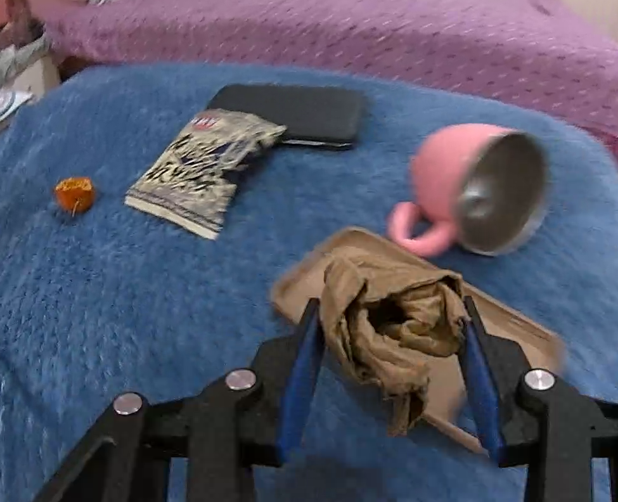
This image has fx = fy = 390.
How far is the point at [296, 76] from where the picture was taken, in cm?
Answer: I'd estimate 39.8 centimetres.
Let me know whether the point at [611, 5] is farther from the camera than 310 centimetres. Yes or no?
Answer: no
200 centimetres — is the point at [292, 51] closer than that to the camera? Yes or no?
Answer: yes
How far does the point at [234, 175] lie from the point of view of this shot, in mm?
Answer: Roughly 272 millimetres from the viewpoint.
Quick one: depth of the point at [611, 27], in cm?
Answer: The camera is 140.7 centimetres from the point at [611, 27].
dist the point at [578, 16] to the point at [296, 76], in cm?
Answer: Roughly 137.6 centimetres.
